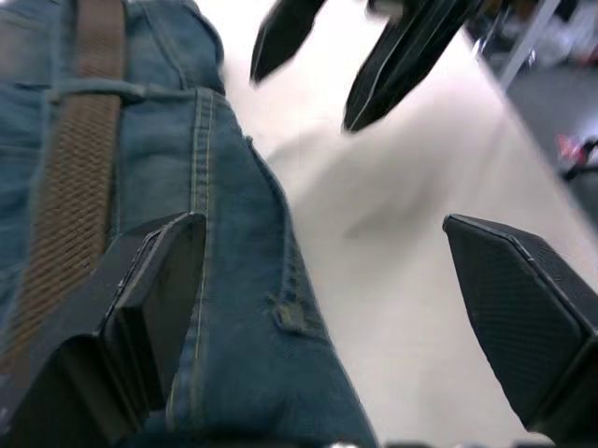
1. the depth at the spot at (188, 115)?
8.6 in
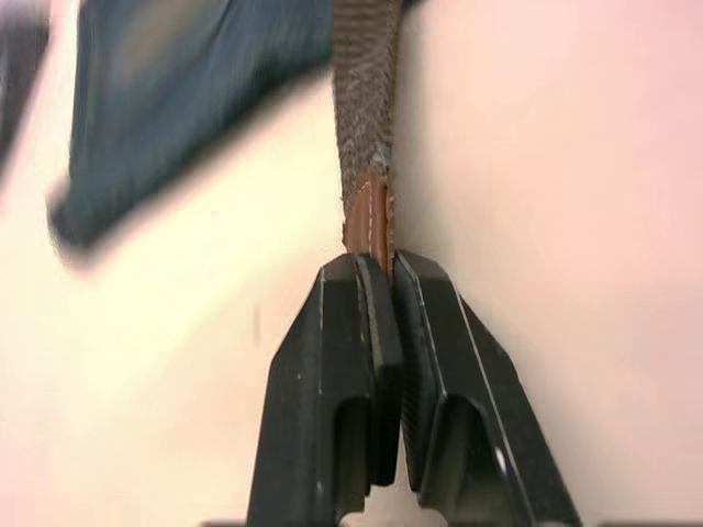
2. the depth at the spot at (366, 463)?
2.4 in
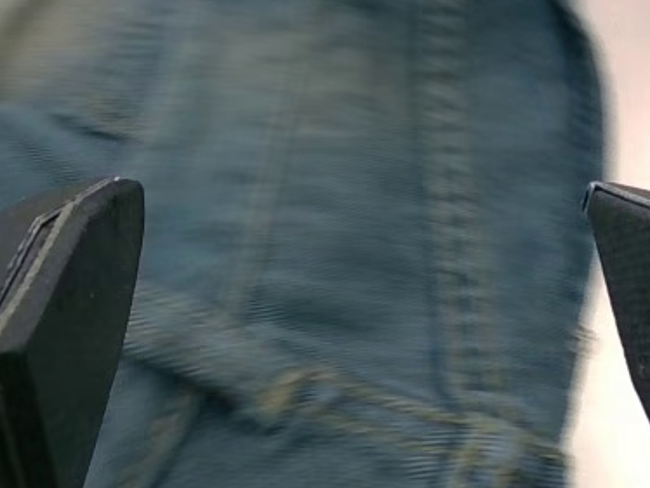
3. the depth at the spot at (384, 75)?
9.7 in
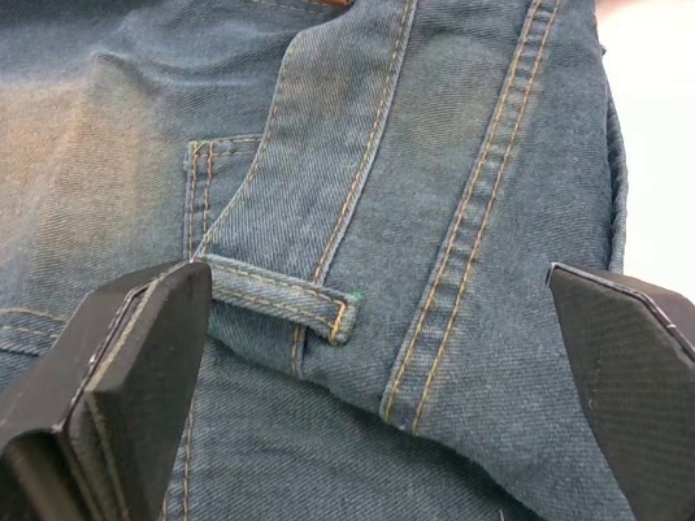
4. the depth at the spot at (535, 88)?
7.0 in
